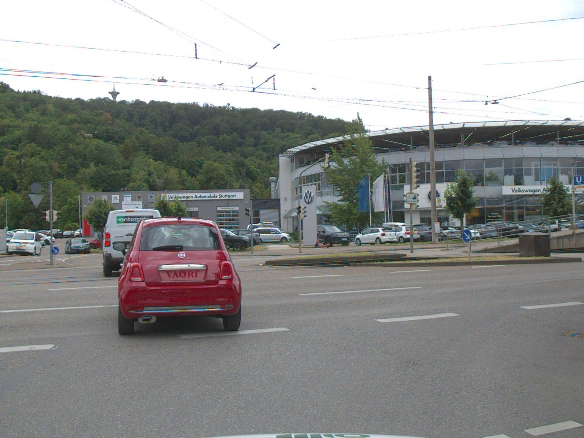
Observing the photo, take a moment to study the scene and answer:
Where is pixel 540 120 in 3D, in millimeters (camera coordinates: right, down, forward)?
(30135, -11366, 71278)

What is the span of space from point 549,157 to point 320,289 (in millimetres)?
66985

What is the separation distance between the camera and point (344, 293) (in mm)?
12096

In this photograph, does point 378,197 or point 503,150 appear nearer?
point 378,197

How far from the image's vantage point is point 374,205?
66.4 metres

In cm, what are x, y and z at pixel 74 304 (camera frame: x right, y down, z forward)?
(-393, 148, 1066)

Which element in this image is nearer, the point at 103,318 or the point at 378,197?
the point at 103,318

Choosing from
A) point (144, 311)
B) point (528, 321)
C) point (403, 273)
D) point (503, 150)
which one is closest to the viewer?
point (144, 311)

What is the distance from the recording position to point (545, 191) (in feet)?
233

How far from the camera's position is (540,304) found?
10.5 meters

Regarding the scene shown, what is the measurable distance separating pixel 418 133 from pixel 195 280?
72.0m

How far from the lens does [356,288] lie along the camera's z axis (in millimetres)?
12941

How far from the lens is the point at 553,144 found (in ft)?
238

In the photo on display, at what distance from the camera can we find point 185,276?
23.8ft

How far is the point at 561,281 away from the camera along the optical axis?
14053 mm

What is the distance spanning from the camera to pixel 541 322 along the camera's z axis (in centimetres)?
893

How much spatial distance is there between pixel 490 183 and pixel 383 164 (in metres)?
13.3

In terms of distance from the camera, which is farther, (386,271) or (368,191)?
(368,191)

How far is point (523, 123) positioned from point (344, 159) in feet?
75.4

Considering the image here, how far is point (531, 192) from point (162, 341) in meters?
70.6

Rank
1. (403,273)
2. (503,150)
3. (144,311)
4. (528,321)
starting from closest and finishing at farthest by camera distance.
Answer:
1. (144,311)
2. (528,321)
3. (403,273)
4. (503,150)

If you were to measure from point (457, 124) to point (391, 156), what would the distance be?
915cm

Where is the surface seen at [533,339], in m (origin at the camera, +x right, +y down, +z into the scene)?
(3.19, 1.51, 7.78)
